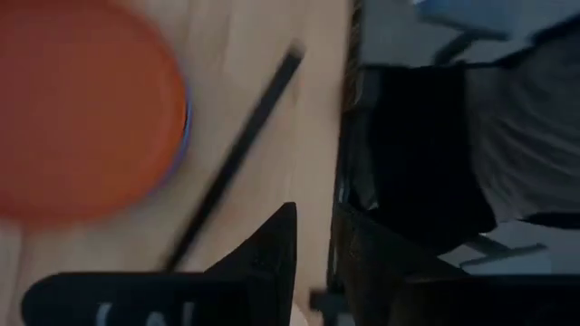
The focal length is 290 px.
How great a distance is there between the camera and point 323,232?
1.204 feet

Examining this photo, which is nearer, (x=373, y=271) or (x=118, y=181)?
(x=373, y=271)

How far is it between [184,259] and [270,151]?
15.8 centimetres

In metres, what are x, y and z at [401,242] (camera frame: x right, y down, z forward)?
(0.027, 0.019, 0.073)

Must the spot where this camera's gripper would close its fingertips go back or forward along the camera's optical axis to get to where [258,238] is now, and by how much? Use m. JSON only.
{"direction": "back", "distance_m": 0.035}

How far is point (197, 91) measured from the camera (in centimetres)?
34.6

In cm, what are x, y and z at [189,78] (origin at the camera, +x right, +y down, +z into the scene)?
(-12.1, -10.3, 34.6)

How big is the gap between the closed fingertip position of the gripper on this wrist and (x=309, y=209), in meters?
0.26

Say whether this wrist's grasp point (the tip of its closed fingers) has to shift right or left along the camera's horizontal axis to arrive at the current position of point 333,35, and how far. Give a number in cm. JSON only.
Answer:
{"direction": "right", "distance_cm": 4.5}

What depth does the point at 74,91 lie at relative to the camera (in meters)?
0.24

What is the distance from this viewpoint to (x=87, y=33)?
242 millimetres

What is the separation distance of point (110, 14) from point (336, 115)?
261mm

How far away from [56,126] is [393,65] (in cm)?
40.1

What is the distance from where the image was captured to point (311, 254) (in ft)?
1.18

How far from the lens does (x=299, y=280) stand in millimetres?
354

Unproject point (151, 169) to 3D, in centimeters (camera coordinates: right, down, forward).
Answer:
(-11.1, 0.3, 23.2)

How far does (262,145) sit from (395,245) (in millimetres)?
298

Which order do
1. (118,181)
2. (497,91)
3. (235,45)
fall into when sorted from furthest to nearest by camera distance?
(497,91) > (235,45) > (118,181)

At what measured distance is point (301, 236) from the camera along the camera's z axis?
0.36 meters

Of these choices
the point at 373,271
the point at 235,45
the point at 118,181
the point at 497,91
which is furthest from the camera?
the point at 497,91

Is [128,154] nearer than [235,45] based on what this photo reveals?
Yes

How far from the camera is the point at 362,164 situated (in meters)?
0.40

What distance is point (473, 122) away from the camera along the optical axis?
17.48 inches

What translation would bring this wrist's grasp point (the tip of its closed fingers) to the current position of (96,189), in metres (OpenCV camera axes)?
(-0.162, 0.000, 0.117)

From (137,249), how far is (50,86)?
0.585 feet

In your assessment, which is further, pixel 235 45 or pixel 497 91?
pixel 497 91

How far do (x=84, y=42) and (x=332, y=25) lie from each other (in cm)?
28.5
